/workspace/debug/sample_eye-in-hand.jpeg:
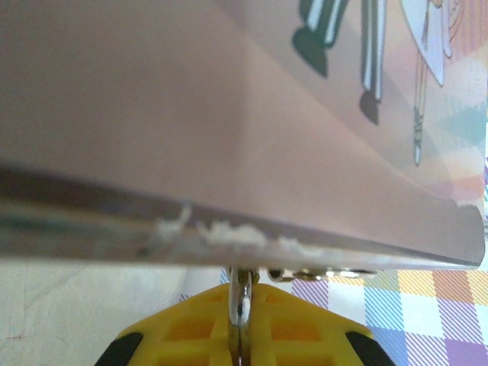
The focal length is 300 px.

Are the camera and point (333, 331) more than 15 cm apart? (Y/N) N
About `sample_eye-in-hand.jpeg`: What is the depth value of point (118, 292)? The estimated depth of point (118, 292) from the camera is 30 cm.
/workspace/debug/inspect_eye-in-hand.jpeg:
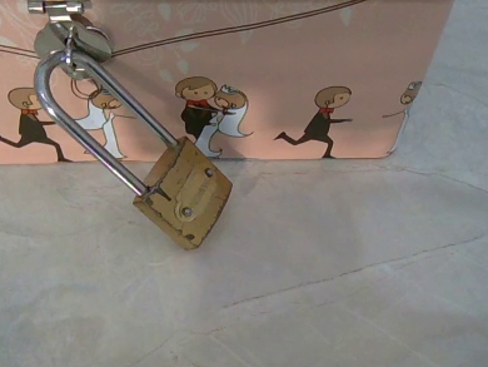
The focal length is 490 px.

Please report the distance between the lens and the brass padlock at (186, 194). The depth of the brass padlock at (186, 194) is 16 cm.
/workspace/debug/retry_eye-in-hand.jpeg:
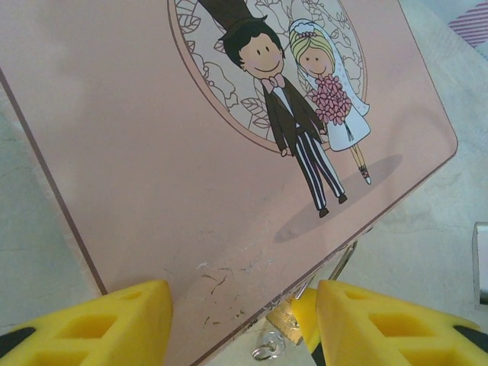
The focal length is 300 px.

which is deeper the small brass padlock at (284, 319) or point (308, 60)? Out of the small brass padlock at (284, 319) and point (308, 60), the one further from the camera is the small brass padlock at (284, 319).
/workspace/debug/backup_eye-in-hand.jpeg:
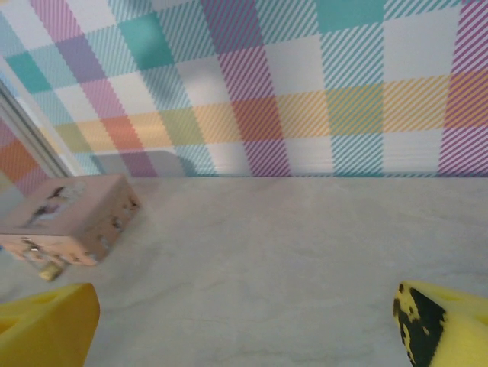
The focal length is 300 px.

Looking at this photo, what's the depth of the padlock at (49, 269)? Along the camera's viewing axis, the padlock at (49, 269) is 56 cm out.
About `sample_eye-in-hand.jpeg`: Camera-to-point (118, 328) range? The depth at point (118, 328) is 32 cm.
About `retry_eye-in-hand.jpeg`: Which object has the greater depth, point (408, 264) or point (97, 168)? Comparing point (408, 264) with point (97, 168), the object at greater depth is point (408, 264).
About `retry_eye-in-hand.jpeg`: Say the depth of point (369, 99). The z-distance from the camera to point (369, 99) is 16 cm.
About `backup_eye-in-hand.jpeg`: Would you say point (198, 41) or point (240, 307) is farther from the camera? Comparing point (240, 307) and point (198, 41), the more distant object is point (198, 41).
